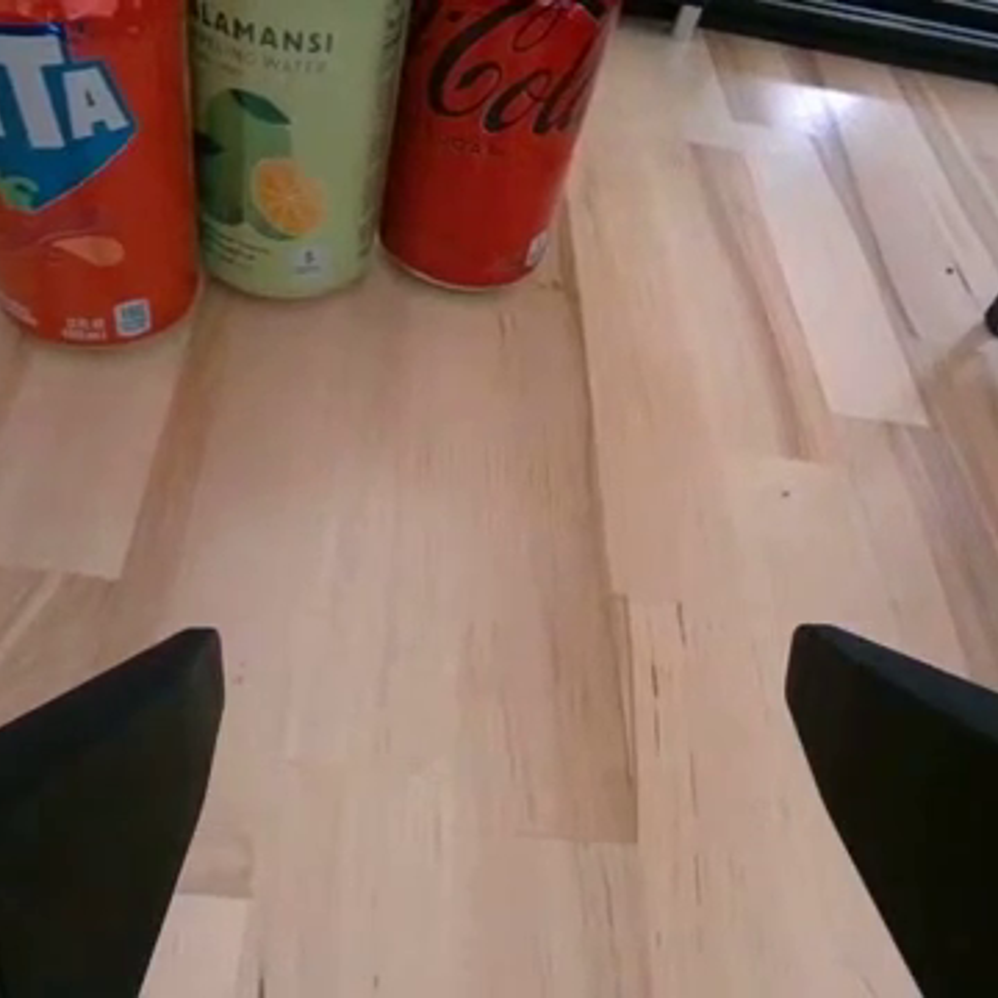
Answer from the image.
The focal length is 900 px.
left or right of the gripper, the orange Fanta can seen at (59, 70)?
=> left
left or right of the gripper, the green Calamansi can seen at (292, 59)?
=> left
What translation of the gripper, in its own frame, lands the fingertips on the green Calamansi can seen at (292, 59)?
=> left 49 mm, up 84 mm and forward 178 mm
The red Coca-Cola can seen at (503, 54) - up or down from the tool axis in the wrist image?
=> up
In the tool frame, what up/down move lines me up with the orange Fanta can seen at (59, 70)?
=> up 78 mm
